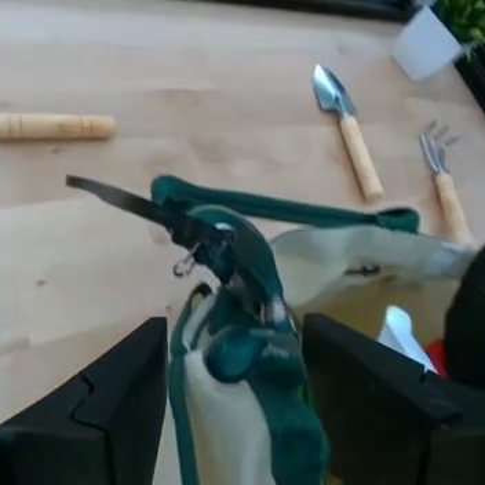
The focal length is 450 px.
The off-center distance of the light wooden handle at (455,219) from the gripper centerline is 0.260 metres right.
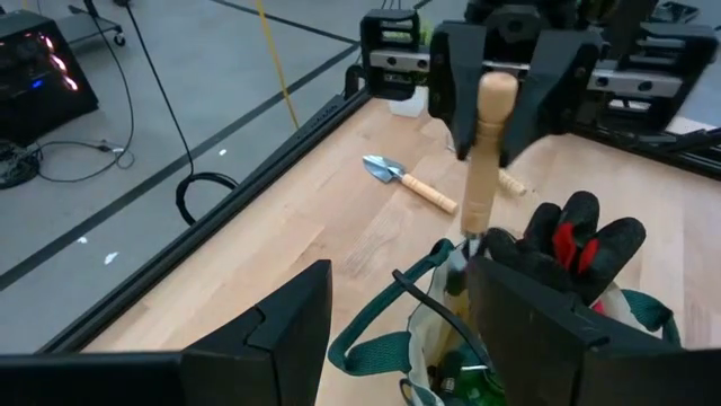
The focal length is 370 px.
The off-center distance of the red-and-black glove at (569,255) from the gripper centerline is 0.134 metres right.
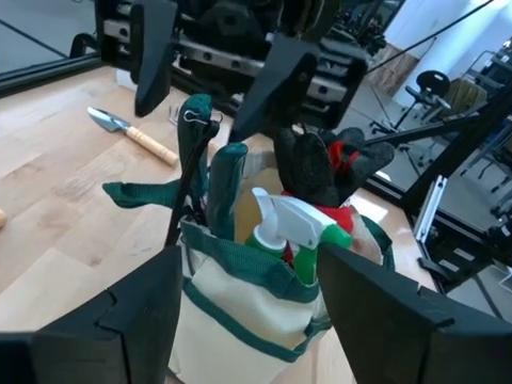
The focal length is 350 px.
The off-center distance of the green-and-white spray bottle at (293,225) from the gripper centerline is 0.043 metres right.
